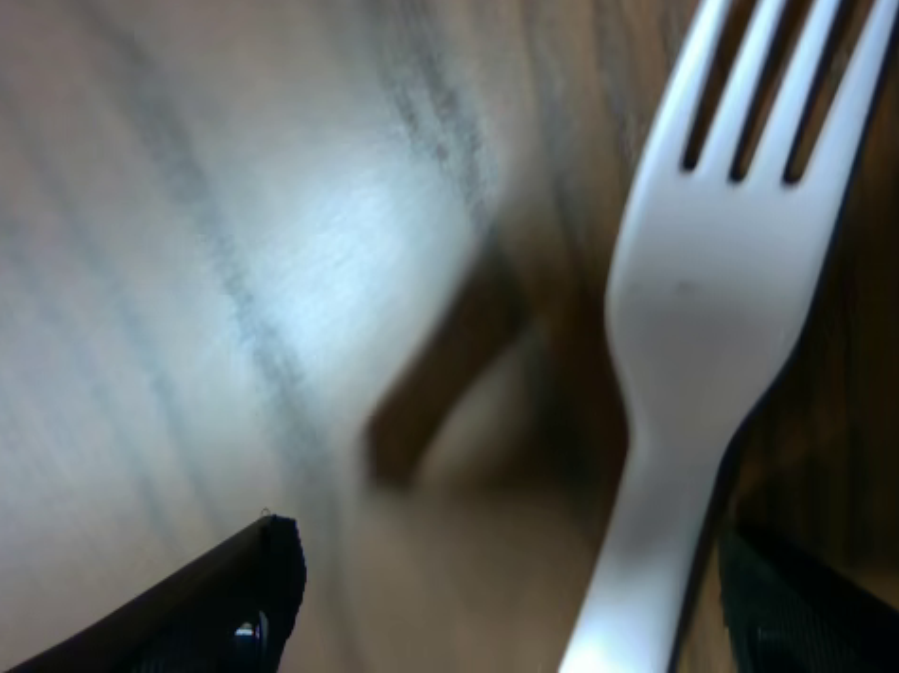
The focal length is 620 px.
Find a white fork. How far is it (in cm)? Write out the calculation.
Pixel: (722, 239)
Endpoints: (608, 293), (790, 349)
Apparent span = sqrt((790 - 608)^2 + (349 - 293)^2) = 190 px
True span ≈ 2.8 cm
Depth = focal length * true span / apparent span = 620 * 2.8 / 190 = 9.1 cm
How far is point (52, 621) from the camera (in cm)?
14.4
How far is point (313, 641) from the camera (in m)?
0.131
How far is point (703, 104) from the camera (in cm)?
7.9
